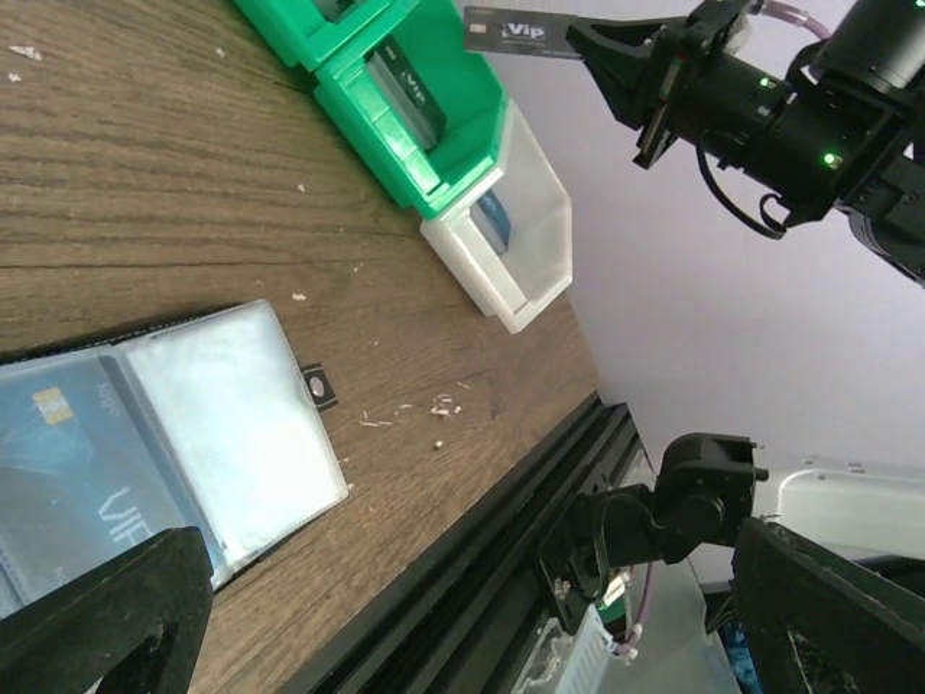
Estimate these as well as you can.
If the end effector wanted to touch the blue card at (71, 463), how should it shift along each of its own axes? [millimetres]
It's 123 millimetres to the left, 32 millimetres down and 71 millimetres forward.
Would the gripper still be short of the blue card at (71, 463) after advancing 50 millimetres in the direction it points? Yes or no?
yes
